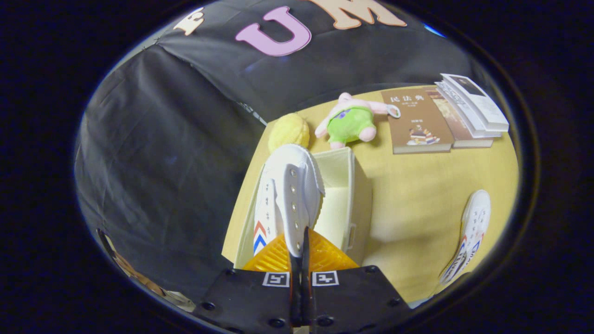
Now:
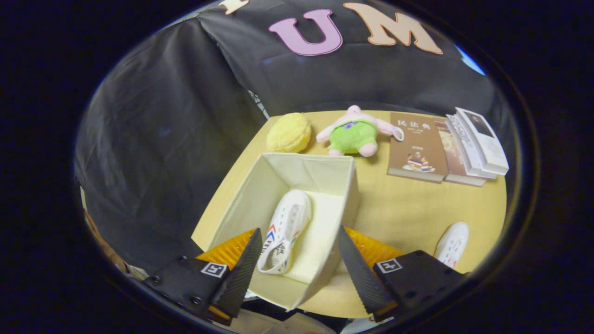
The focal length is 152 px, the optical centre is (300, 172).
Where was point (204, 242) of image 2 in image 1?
[232, 255]
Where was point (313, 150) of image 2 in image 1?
[315, 146]
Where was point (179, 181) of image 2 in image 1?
[197, 203]
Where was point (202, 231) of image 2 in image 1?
[229, 245]
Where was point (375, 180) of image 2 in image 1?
[383, 162]
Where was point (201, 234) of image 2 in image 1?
[229, 248]
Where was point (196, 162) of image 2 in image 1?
[209, 182]
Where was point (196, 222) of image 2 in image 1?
[223, 238]
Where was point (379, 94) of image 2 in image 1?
[364, 76]
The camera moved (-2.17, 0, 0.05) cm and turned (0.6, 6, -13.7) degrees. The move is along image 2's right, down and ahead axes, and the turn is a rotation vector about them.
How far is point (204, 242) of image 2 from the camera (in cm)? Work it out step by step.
Same point in image 1: (232, 255)
Lens distortion: too large to triangulate
Estimated depth ≈ 42.0 cm
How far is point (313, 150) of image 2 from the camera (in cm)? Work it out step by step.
Same point in image 1: (315, 146)
Lens distortion: small
Corrected for the turn = (315, 146) rotated by (-0.6, -6, 13.7) degrees = (305, 150)
Parallax in x = 305 − 313 = -8 px, too small to triangulate
Estimated depth ≈ 51.5 cm
